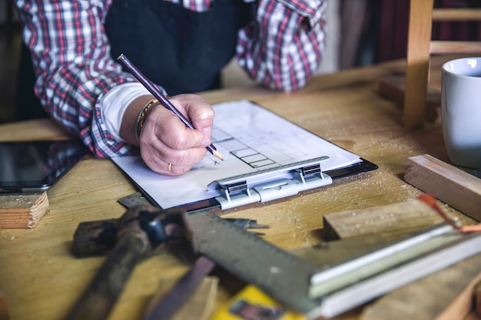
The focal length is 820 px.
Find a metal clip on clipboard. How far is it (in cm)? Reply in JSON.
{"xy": [270, 183], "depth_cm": 80.9}
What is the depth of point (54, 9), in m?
1.022
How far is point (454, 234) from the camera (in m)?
0.692
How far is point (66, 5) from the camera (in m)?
1.022
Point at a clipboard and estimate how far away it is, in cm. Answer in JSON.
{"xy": [248, 164], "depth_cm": 87.3}
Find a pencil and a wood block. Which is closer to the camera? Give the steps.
Pencil: pixel (162, 98), depth ≈ 85.4 cm
Wood block: pixel (379, 220), depth ≈ 71.8 cm
Depths: 71.8 < 85.4
Closer: wood block
